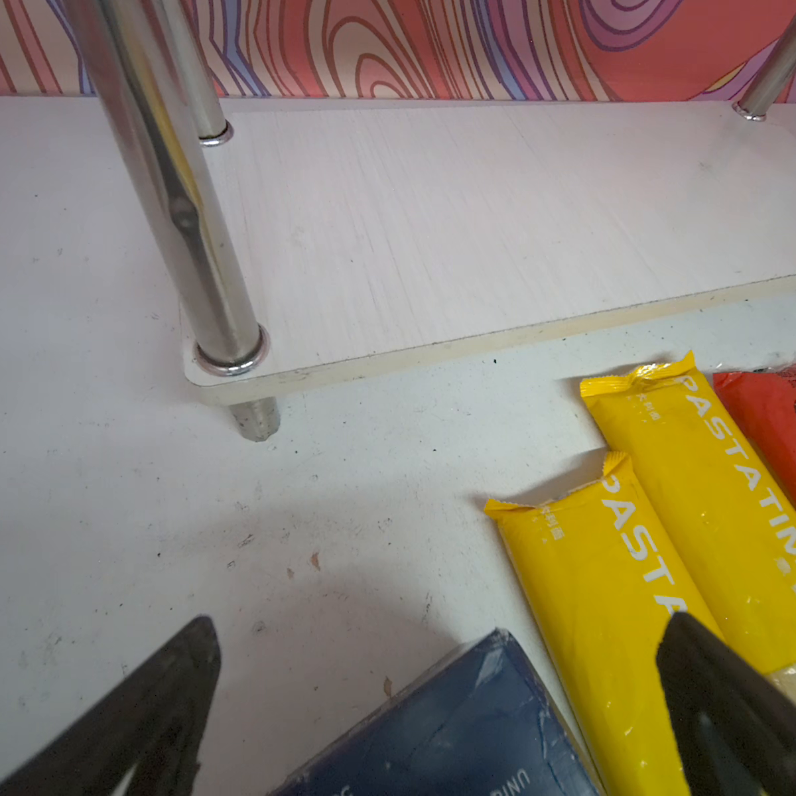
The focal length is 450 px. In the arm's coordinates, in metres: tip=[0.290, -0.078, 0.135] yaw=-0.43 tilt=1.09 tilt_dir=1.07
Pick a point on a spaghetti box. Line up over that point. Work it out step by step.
Spaghetti box: at (469, 733)
Where the gripper would land: (389, 692)
Offset right in the image: about 0.018 m
Offset up in the image: about -0.014 m
Image right, in the arm's axes = (cos(yaw), sin(yaw)) = (cos(-0.43), sin(-0.43)) = (0.909, -0.417)
Image up, in the arm's axes = (-sin(yaw), cos(yaw)) = (0.417, 0.909)
Move = offset right * image right + offset up * image up = 0.018 * (0.909, -0.417) + (-0.014) * (0.417, 0.909) = (0.011, -0.020) m
Goal = tip + move = (0.290, -0.078) + (0.011, -0.020) = (0.301, -0.098) m
Distance to move = sqrt(0.011^2 + (-0.020)^2) = 0.023 m
Already lined up (within 0.02 m)? 0.023 >= 0.02, so no
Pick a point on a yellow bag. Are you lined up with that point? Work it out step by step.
Yellow bag: at (606, 582)
Where the gripper would land: (389, 692)
Offset right in the image: about 0.096 m
Offset up in the image: about 0.040 m
Image right, in the arm's axes = (cos(yaw), sin(yaw)) = (cos(-0.43), sin(-0.43)) = (0.909, -0.417)
Image up, in the arm's axes = (-sin(yaw), cos(yaw)) = (0.417, 0.909)
Move = offset right * image right + offset up * image up = 0.096 * (0.909, -0.417) + 0.040 * (0.417, 0.909) = (0.104, -0.004) m
Goal = tip + move = (0.290, -0.078) + (0.104, -0.004) = (0.394, -0.082) m
Distance to move = sqrt(0.104^2 + (-0.004)^2) = 0.104 m
Lined up (within 0.02 m)? 0.104 >= 0.02, so no
